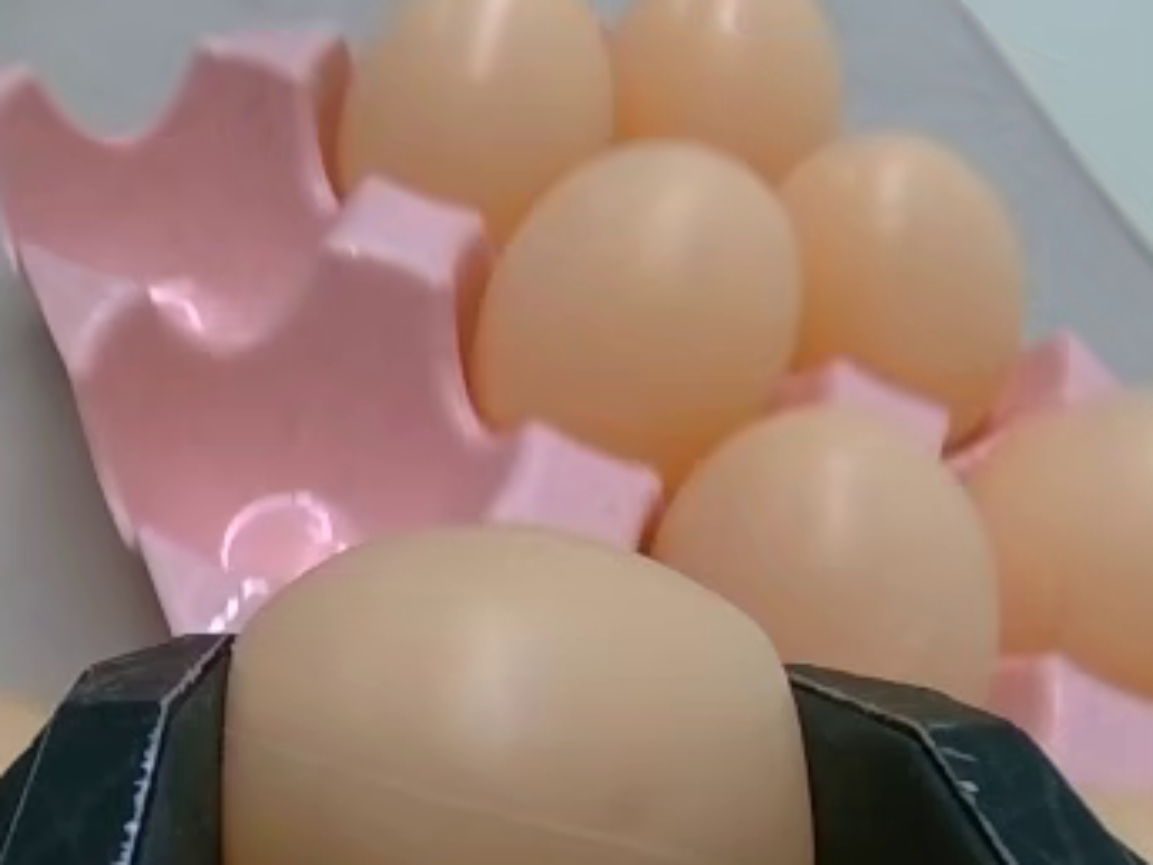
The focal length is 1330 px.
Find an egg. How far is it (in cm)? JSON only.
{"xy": [517, 813], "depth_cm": 8.2}
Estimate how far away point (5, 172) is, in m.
0.169
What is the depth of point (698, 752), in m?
0.085
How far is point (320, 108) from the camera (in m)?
0.184
